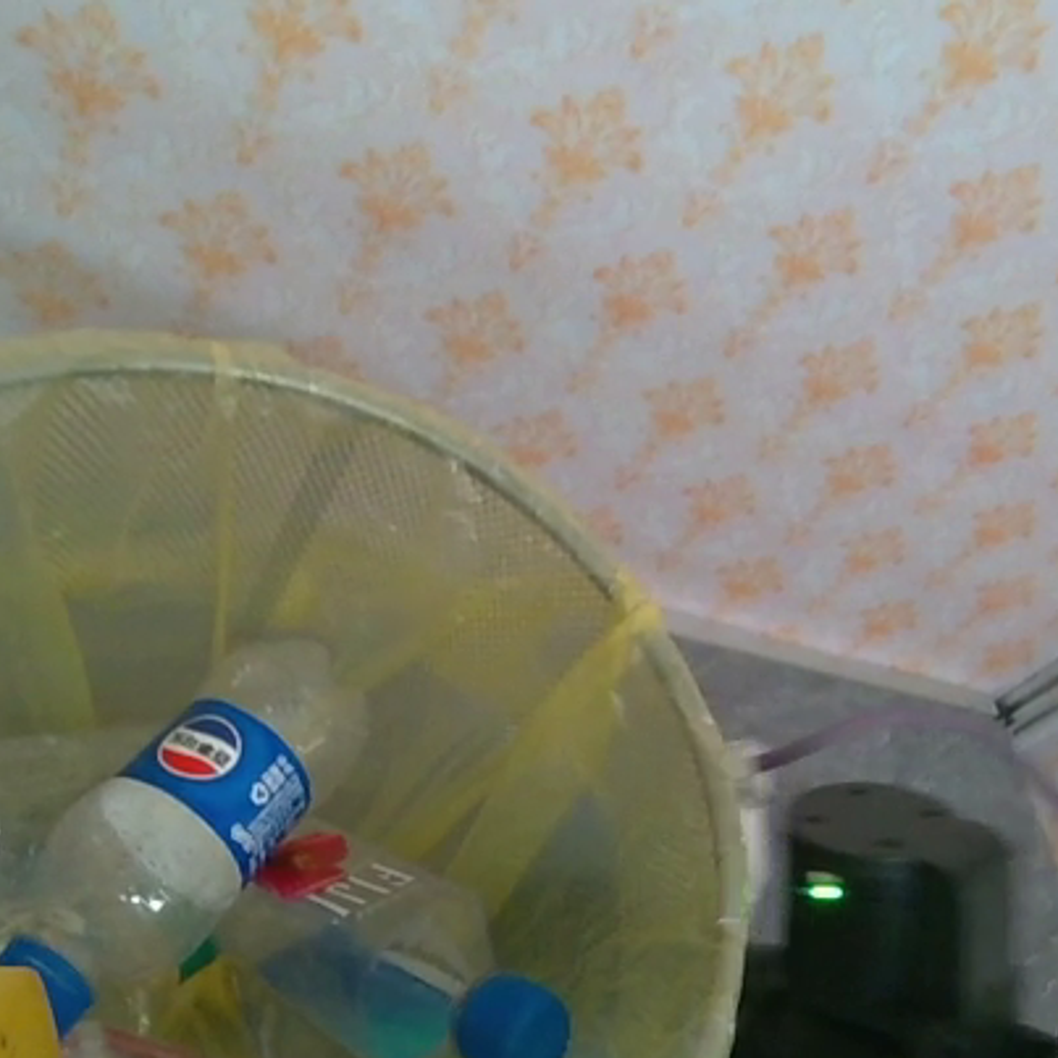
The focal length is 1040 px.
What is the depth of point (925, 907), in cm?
30.7
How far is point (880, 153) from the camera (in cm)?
51.0
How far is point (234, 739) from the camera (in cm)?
35.5
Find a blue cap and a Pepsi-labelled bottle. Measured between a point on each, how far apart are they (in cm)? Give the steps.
Blue cap: pixel (513, 1033), depth ≈ 31.5 cm
Pepsi-labelled bottle: pixel (198, 788), depth ≈ 33.8 cm
Offset across the image ≈ 12.6 cm
Depth offset = 33.8 - 31.5 = 2.3 cm
Distance = √(offset across the image² + depth offset²) = √(12.6² + 2.3²) = 12.8 cm
